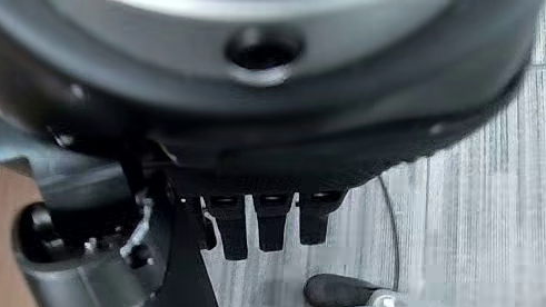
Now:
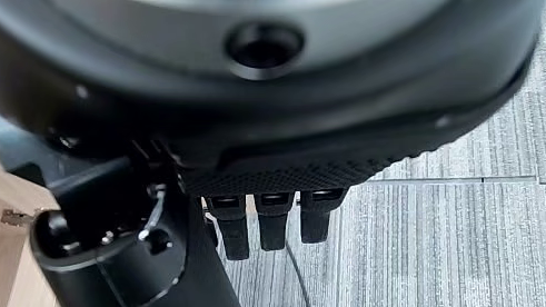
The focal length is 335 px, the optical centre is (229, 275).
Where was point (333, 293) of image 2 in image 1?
[421, 199]
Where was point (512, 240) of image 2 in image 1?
out of view
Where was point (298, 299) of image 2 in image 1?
[382, 206]
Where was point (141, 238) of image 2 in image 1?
moved
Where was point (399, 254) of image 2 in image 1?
[498, 149]
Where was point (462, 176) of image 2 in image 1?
out of view
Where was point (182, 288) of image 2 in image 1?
on the gripper
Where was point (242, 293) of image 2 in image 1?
hidden
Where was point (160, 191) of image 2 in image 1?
on the gripper
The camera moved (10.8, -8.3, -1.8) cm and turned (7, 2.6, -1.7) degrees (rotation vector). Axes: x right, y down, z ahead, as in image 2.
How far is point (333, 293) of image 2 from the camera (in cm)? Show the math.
Match in image 1: (421, 199)
Lens distortion: small
Without the rotation = (421, 199) rotated by (-7, -2.6, 1.7) degrees = (399, 248)
Disparity in x = 399 - 333 = 66 px
Pixels from centre = 399 - 229 = 170 px
Depth = (focal length * move right - pixels from centre * move ahead) / disparity = (335 * 10.8 - 170 * (-1.8)) / 66 = (3618 - (-306)) / 66 = 3924 / 66 = 59.5 cm
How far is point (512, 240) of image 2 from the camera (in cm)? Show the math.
Match in image 1: out of view, so can't triangulate
Depth ~ 55.8 cm
